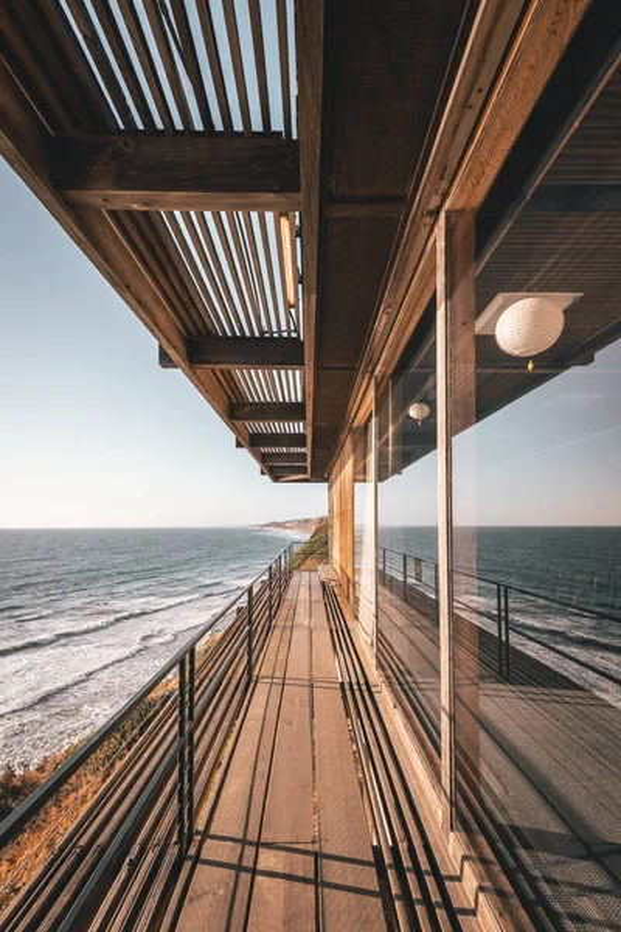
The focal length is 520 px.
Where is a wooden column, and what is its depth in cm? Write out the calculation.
Pixel: (451, 426)
Endpoints: (451, 827), (455, 212)
Size in pixels = √((455 - 451)² + (827 - 212)²) = 615 px
Real size ≈ 292.6 cm
Distance = focal length × real size / size in pixels = 520 × 292.6 / 615 = 247.4 cm
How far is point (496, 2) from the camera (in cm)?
165.0
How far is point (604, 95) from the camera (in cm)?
184.6
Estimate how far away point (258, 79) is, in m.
2.334
